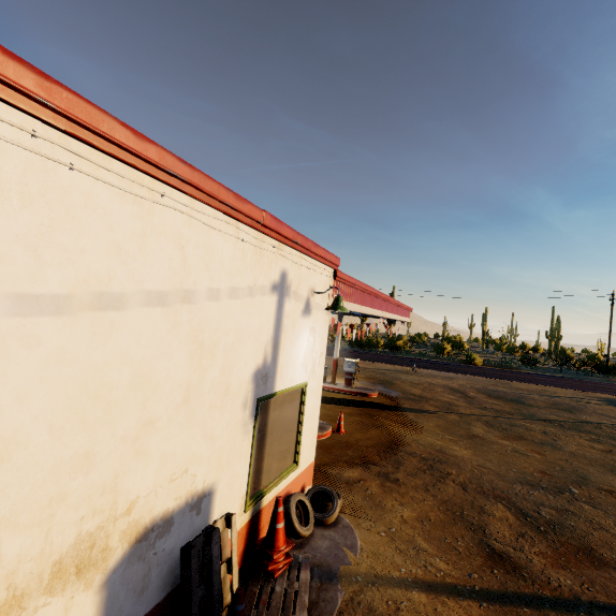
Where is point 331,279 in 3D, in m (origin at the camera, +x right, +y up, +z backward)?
(0.49, 0.59, -7.10)

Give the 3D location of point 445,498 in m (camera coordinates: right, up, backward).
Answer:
(3.11, -4.28, -7.68)

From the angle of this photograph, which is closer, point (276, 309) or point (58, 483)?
point (58, 483)

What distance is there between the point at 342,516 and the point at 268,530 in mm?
2204

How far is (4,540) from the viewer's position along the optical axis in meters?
2.24

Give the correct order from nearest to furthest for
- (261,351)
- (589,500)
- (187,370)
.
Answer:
(187,370) → (261,351) → (589,500)

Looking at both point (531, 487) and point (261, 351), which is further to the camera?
point (531, 487)

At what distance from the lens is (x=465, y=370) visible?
1098 inches

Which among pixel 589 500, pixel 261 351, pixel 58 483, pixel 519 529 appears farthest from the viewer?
pixel 589 500

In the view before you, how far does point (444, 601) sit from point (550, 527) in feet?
12.1

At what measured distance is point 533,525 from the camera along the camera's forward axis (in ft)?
22.7

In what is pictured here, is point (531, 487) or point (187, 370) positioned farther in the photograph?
point (531, 487)

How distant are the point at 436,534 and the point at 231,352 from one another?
210 inches

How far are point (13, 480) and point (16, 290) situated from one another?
1203 mm

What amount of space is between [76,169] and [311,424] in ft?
19.1

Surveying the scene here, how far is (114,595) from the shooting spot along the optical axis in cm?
302

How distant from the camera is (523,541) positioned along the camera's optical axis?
6.32 metres

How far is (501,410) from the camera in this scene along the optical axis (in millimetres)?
16548

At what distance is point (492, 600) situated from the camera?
16.1ft

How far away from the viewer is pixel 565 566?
575cm

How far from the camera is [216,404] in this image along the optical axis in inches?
159

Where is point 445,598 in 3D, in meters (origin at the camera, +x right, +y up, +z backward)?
(1.95, -4.10, -4.84)

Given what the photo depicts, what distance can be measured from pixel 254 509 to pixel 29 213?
15.4ft
